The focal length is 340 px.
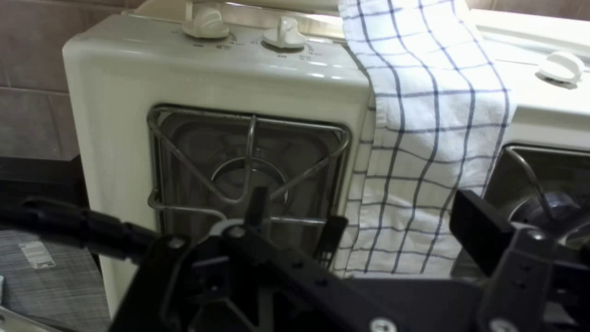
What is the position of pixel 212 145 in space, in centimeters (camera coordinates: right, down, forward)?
(-9.5, -2.5, 37.8)

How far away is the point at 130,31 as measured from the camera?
363 mm

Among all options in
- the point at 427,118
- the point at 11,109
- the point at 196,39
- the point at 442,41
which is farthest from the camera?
the point at 11,109

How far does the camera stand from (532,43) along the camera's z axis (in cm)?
46.1

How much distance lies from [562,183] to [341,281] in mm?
469

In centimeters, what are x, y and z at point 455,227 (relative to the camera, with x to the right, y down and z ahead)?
(7.3, 2.8, 15.7)

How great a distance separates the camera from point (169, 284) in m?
0.087

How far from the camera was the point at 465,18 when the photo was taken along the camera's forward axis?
0.409 m

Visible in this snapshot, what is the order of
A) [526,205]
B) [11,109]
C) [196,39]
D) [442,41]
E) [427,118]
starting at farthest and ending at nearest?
[11,109], [526,205], [442,41], [196,39], [427,118]

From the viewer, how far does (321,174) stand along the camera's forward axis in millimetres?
395

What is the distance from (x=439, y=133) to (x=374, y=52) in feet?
0.388

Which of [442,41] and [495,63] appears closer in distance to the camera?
[495,63]

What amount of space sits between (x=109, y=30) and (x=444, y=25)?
38.1cm

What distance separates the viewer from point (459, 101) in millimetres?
346

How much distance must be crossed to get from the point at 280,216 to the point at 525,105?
0.973 feet

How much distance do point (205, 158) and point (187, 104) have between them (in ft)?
0.221

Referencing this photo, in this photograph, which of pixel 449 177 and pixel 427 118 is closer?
pixel 427 118

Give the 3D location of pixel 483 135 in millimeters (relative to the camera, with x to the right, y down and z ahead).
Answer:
(201, -34, 365)

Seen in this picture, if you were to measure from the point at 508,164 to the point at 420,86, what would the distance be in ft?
0.518

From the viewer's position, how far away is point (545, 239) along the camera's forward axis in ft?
0.368

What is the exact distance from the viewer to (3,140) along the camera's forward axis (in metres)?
1.258

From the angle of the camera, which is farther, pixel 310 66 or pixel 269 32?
pixel 269 32

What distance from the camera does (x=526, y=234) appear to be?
114 millimetres
